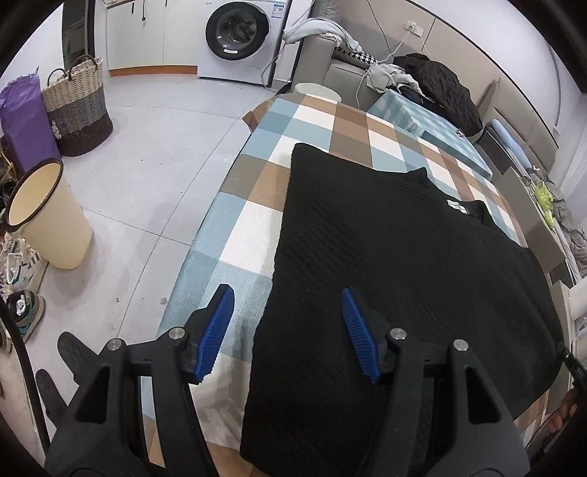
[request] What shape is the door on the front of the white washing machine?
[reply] Round
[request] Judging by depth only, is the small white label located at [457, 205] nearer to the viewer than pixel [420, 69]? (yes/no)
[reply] Yes.
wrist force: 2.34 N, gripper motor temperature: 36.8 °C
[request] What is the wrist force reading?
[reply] The wrist force reading is 2.34 N.
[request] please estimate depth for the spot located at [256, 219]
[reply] 0.216 m.
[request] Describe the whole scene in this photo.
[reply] A black garment is spread out on a surface with a blue, white and brown checked cover, with black gripper fingers with blue tips in front of it. Behind it is a sofa with clothes and fabric piled on it, and a white front-loading washing machine stands against the back wall. On the left, a woven basket, a cream bin and some shoes sit around a pale tiled floor.
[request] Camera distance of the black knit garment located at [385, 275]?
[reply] 0.197 m.
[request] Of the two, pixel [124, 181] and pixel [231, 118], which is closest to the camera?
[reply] Pixel [124, 181].
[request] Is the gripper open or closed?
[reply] The gripper is open, with its blue-tipped fingers apart.
